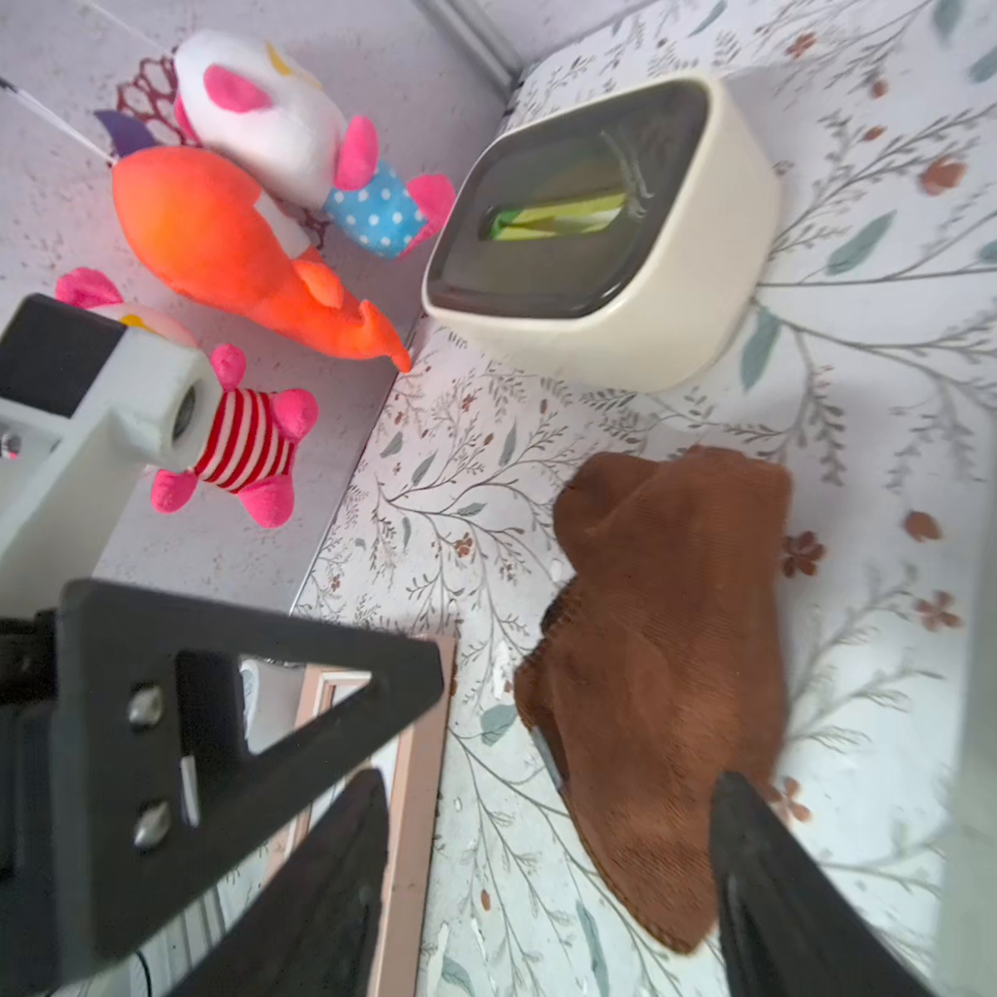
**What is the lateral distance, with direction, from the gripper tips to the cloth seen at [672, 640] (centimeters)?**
4.1 centimeters to the right.

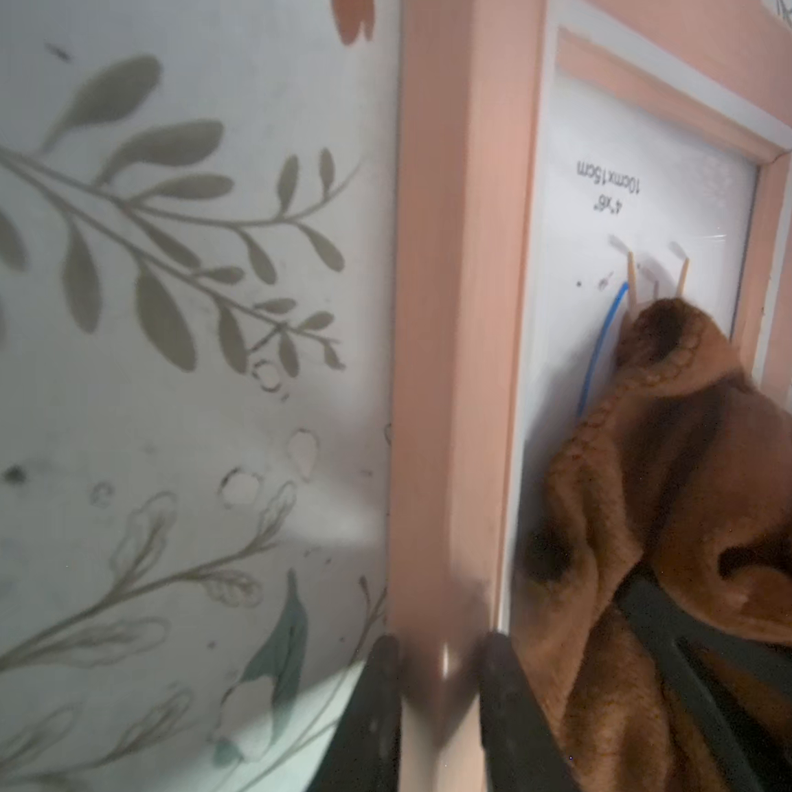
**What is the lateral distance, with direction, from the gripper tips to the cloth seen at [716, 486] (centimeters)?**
6.2 centimeters to the right.

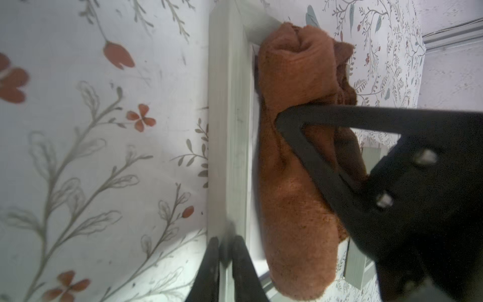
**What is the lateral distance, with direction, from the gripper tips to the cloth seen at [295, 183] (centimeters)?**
4.1 centimeters to the right.

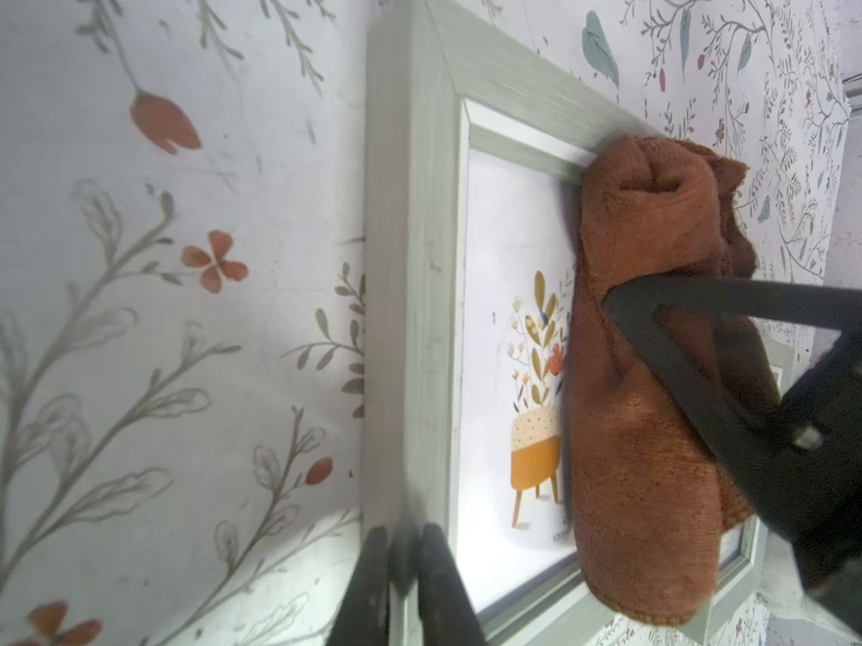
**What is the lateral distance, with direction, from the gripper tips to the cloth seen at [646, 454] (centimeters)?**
8.1 centimeters to the right.

